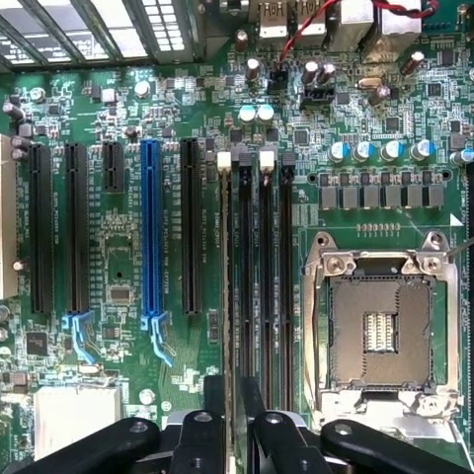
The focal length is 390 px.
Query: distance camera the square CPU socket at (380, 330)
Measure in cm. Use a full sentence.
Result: Measured from the camera, the square CPU socket at (380, 330) is 19.8 centimetres away.
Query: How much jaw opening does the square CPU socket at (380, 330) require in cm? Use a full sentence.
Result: The square CPU socket at (380, 330) is roughly 4.9 centimetres across.
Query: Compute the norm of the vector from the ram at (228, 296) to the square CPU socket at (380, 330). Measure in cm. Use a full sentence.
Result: A straight line from the ram at (228, 296) to the square CPU socket at (380, 330) would be 8.0 centimetres long.
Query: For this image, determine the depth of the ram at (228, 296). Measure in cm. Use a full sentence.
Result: The ram at (228, 296) is at a depth of 20.3 centimetres.
